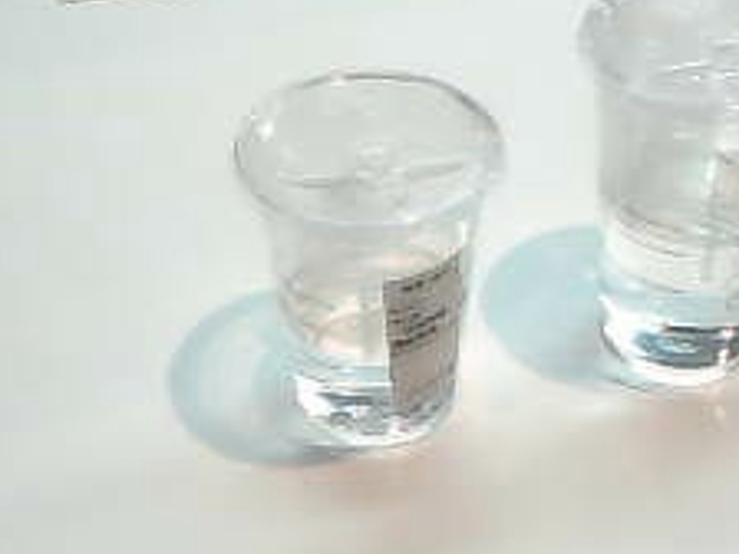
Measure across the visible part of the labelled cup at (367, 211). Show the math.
Physical size ≈ 14.3 cm
Endpoints: (367, 74), (367, 446)
Apparent size = 446 - 74 = 372 px
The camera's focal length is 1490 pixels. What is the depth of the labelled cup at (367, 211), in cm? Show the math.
Depth = focal length × physical size / apparent size = 1490 × 14.3 / 372 = 57.3 cm
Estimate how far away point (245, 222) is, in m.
0.693
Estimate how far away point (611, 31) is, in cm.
54.8
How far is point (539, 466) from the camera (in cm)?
56.9
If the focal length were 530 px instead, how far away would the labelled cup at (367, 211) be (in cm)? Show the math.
Depth = focal length × physical size / apparent size = 530 × 14.3 / 372 = 20.4 cm
